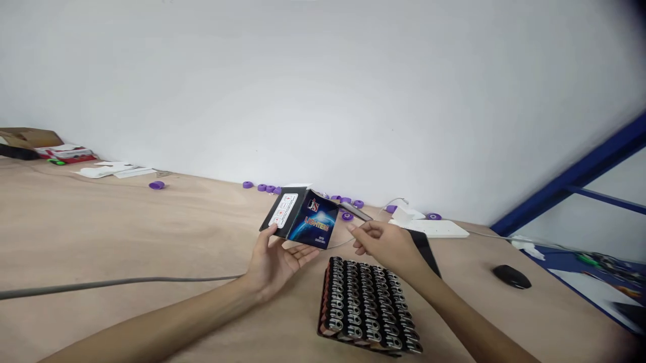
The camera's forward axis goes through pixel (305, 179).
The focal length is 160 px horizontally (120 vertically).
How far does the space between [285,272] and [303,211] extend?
0.13 metres

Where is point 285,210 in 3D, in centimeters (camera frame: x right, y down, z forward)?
(-3.8, 7.6, 29.2)

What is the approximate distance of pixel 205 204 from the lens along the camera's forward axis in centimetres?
55.1

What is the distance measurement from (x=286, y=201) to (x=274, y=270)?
0.15m

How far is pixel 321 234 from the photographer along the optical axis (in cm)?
30.8

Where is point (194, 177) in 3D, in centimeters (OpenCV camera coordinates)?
(-52.9, -1.5, 74.2)

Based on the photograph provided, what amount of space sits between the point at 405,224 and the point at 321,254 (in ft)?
0.97

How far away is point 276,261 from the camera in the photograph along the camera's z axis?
27.3 centimetres

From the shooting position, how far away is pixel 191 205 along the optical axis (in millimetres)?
540

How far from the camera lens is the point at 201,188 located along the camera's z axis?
25.33 inches

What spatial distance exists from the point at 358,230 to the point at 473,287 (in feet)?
1.13

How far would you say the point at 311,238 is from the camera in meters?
0.28

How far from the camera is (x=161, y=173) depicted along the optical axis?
74.5cm

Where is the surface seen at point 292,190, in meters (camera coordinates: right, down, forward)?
(-0.028, 0.027, 0.317)

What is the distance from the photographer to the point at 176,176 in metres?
0.74

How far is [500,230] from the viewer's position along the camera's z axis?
0.57m

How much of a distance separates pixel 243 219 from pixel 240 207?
2.93 inches
